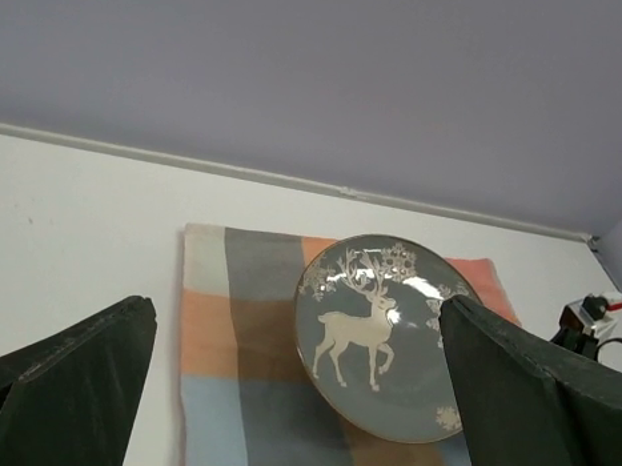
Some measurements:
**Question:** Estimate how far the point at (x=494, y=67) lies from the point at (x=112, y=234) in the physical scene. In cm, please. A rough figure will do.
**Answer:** About 54 centimetres.

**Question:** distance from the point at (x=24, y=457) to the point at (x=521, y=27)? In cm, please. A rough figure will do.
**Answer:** About 73 centimetres.

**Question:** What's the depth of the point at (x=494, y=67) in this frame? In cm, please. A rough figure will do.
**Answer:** About 71 centimetres.

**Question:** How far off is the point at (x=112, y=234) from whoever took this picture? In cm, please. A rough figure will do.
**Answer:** About 58 centimetres.

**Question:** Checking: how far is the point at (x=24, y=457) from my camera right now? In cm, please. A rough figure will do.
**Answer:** About 8 centimetres.

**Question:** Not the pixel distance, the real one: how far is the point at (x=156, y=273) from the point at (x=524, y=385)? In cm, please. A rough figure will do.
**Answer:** About 52 centimetres.

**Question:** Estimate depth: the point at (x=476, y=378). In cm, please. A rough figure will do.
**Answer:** About 12 centimetres.

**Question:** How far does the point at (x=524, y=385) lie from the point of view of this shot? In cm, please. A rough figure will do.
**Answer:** About 9 centimetres.

